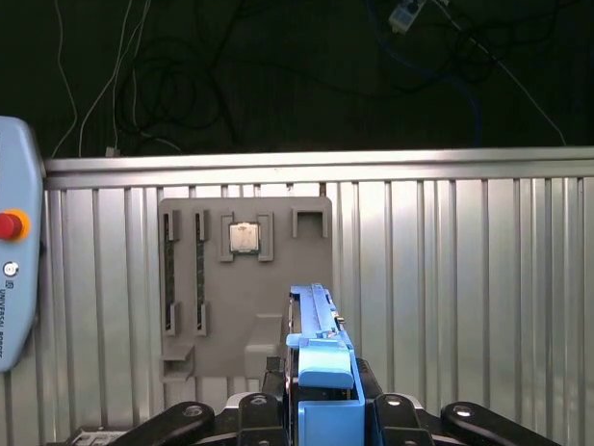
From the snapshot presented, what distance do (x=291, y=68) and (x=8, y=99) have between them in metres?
0.99

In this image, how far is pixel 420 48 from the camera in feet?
4.31

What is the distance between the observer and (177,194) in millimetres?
465

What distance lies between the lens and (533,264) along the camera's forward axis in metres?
0.47

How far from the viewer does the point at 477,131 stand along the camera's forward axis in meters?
1.32

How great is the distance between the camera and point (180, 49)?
130.8cm

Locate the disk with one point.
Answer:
[313, 318]

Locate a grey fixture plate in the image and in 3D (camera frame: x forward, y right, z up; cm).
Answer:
(245, 271), at (45.9, -6.3, -5.8)

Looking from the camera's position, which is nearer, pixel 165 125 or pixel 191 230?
pixel 191 230

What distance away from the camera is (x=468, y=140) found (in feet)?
4.35

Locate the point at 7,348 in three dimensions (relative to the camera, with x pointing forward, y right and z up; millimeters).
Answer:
(434, -335, -145)

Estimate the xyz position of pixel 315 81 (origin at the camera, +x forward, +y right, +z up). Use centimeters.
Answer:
(131.1, 6.3, 48.6)

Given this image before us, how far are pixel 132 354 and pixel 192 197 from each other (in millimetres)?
209

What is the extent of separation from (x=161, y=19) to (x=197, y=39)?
0.15m

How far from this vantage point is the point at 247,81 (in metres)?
1.31

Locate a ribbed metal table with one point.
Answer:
[471,279]

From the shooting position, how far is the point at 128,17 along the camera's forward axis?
1310 millimetres

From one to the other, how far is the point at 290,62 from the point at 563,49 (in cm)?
95.3

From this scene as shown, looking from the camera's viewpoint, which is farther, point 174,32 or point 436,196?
point 174,32

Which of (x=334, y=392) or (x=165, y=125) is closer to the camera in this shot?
(x=334, y=392)
